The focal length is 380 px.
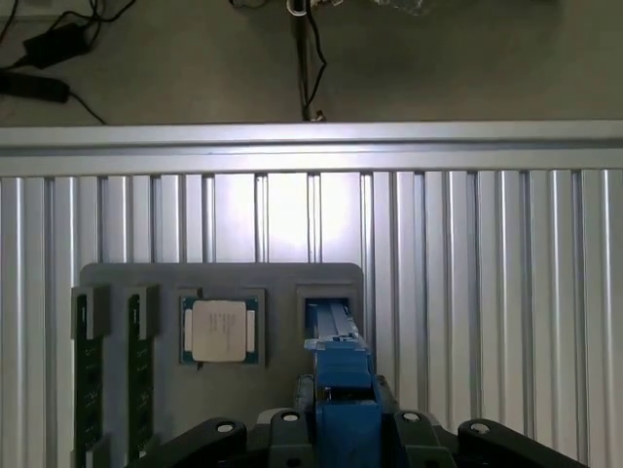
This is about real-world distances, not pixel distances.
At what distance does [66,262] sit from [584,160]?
39.9cm

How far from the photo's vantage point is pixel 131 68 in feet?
3.706

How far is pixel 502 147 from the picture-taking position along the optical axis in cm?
28.9

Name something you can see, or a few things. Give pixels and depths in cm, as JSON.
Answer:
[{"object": "ribbed aluminium table", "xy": [467, 245], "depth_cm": 28.8}, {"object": "square silver CPU chip", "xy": [222, 331], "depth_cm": 25.9}]

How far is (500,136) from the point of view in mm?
287

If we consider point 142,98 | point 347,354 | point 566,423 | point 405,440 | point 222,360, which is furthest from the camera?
point 142,98

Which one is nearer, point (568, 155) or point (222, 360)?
point (222, 360)

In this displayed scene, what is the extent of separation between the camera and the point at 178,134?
11.24 inches

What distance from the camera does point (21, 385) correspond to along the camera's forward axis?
28.3cm

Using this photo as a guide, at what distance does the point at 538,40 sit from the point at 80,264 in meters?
1.350

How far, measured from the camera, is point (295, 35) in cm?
40.5

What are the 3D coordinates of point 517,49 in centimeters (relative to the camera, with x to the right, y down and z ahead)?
(61.6, -56.4, 113.0)

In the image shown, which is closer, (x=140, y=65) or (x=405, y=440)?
(x=405, y=440)

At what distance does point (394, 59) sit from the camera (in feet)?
3.675

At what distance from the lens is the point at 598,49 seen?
44.61 inches

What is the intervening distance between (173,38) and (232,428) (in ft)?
4.218

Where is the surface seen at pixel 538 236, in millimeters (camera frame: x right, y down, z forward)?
(173, -2, 288)

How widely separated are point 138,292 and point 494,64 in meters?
1.226
